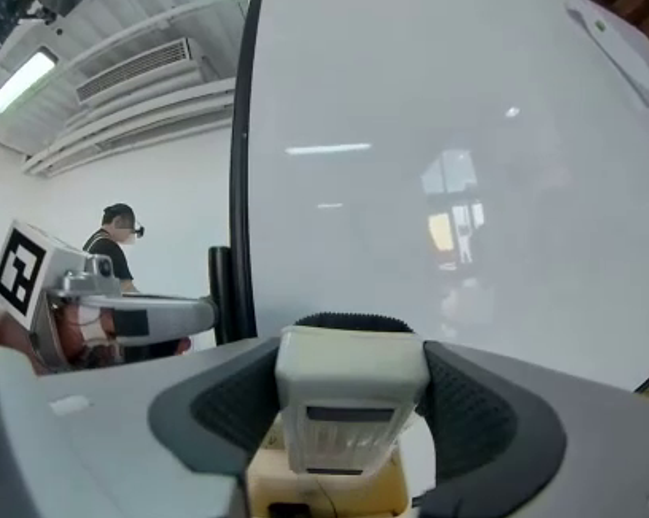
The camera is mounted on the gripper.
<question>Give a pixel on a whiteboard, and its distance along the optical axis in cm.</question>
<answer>(478,154), 21.4 cm</answer>
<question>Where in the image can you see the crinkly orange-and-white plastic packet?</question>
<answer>no crinkly orange-and-white plastic packet in view</answer>
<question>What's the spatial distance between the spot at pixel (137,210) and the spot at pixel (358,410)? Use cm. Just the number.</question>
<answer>294.7</answer>
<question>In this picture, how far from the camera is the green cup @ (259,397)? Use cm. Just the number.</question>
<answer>not visible</answer>
